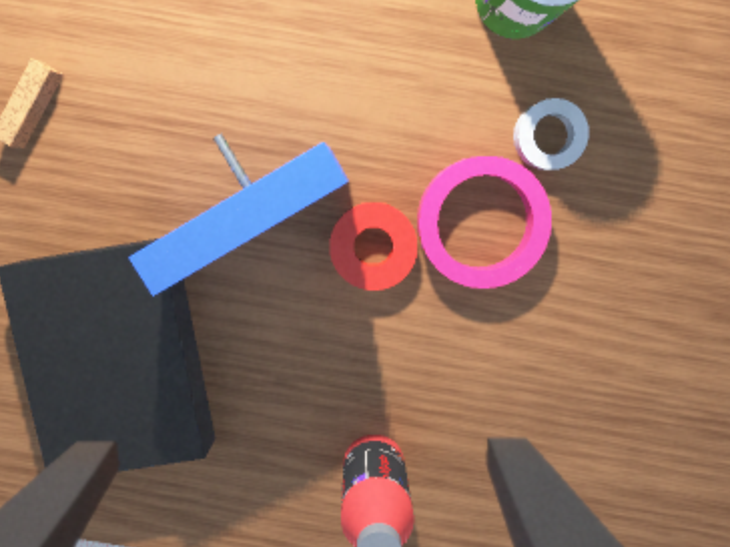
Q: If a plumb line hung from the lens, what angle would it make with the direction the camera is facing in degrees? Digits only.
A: 8
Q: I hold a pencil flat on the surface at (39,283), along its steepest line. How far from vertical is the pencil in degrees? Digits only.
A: 90
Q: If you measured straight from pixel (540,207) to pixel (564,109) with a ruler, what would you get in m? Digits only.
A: 0.08
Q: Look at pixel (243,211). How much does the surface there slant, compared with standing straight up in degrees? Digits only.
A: 90
